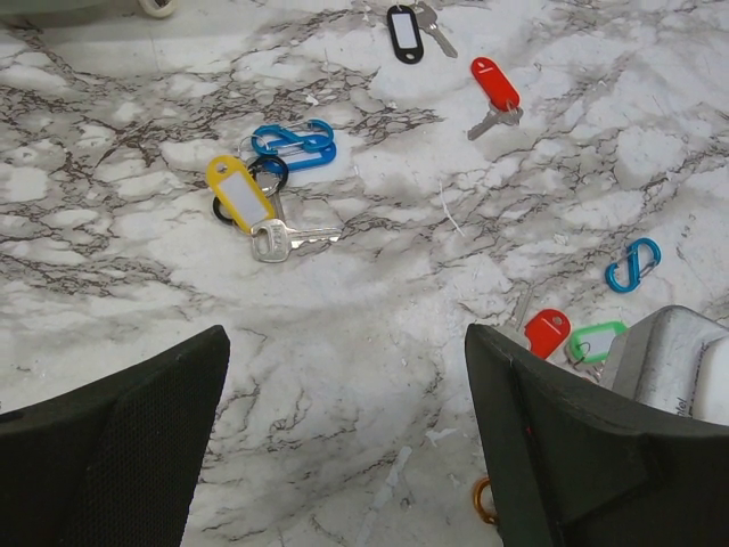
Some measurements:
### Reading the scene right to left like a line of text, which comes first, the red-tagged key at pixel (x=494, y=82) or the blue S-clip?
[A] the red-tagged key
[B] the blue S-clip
[B]

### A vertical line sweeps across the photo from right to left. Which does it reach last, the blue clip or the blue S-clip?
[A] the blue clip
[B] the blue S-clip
[A]

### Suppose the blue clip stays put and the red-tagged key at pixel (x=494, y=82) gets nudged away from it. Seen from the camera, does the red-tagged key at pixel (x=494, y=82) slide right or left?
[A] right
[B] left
[A]

